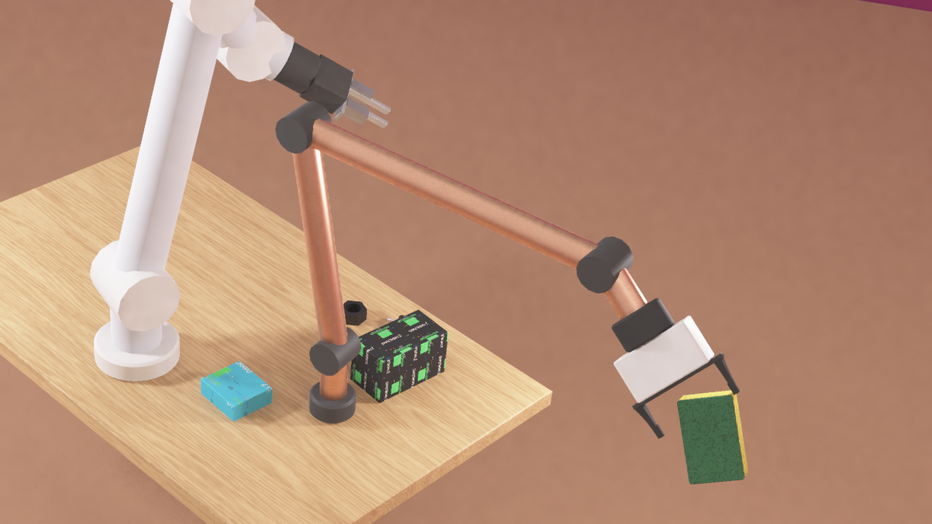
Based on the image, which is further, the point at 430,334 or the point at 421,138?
the point at 421,138

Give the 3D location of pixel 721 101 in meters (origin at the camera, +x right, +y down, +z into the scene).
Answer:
(0.737, -0.464, 4.610)

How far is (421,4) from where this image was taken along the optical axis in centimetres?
495.3

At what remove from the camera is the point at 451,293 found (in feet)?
12.22

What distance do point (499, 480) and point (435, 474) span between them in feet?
3.04

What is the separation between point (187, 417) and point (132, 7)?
267.7cm

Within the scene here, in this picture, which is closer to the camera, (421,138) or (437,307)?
(437,307)

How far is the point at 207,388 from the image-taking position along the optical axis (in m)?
2.36

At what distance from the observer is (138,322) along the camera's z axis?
7.666ft

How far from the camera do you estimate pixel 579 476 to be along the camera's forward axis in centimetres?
325.0

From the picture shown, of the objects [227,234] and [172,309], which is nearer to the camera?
[172,309]

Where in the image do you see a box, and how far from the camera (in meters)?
(236, 391), 2.352 meters

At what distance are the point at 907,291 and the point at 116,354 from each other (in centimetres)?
220.5

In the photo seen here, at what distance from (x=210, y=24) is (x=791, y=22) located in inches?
129.61

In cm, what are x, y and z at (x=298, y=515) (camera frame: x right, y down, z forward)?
(-23.0, 34.9, 219.5)

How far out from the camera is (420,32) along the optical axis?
4.80 m

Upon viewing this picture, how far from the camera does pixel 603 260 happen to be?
78.51 inches

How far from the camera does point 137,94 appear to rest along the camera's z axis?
4345 millimetres

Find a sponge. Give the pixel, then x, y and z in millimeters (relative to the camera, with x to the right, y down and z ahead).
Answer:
[712, 437], at (308, 219, 1993)
